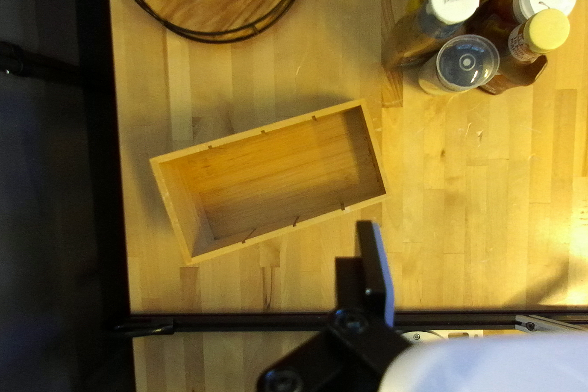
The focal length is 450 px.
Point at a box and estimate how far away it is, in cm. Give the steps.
Position in the image: (268, 179)
Endpoints: (167, 213), (372, 143)
Apparent size = √((372 - 167)² + (213 - 143)²) = 217 px
Physical size ≈ 26.3 cm
Distance = focal length × physical size / apparent size = 450 × 26.3 / 217 = 54.5 cm
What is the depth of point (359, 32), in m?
0.584
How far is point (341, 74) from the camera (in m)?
0.591
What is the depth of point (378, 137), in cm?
59.9
